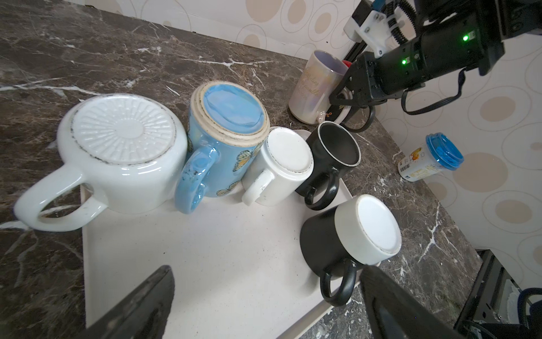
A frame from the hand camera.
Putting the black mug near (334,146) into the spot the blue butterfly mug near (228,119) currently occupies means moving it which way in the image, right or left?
left
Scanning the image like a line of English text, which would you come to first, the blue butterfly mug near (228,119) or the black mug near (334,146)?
the blue butterfly mug
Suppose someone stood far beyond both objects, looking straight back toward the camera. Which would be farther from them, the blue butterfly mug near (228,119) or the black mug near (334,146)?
the blue butterfly mug
